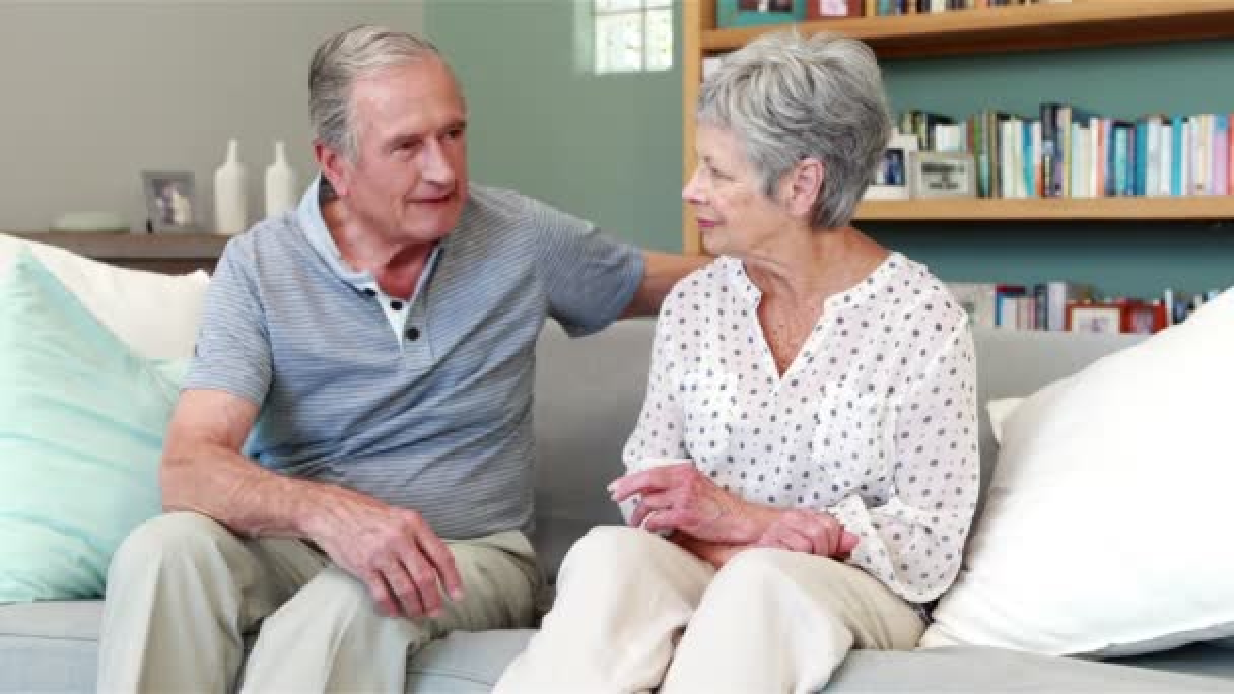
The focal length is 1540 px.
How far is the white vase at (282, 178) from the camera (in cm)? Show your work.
Endpoints: (281, 141), (281, 214)
True size ≈ 19.9 cm
Size in the image = 214 - 141 = 73 px
Depth = focal length * true size / size in the image = 1540 * 19.9 / 73 = 419.8 cm
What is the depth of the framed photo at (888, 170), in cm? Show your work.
Endpoints: (907, 133), (885, 199)
True size ≈ 17.6 cm
Size in the image = sqrt((907 - 885)^2 + (199 - 133)^2) = 70 px
Depth = focal length * true size / size in the image = 1540 * 17.6 / 70 = 387.2 cm
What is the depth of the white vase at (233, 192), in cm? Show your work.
Endpoints: (231, 138), (231, 235)
True size ≈ 25.5 cm
Size in the image = 235 - 138 = 97 px
Depth = focal length * true size / size in the image = 1540 * 25.5 / 97 = 404.8 cm
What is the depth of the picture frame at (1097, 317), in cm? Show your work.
Endpoints: (1066, 316), (1122, 319)
True size ≈ 13.6 cm
Size in the image = sqrt((1122 - 1066)^2 + (319 - 316)^2) = 56 px
Depth = focal length * true size / size in the image = 1540 * 13.6 / 56 = 374.0 cm
